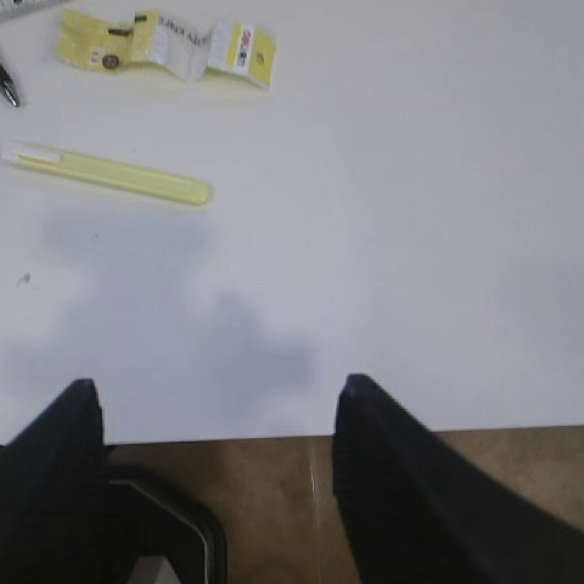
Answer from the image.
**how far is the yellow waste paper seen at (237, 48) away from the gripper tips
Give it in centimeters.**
About 29.9 centimeters.

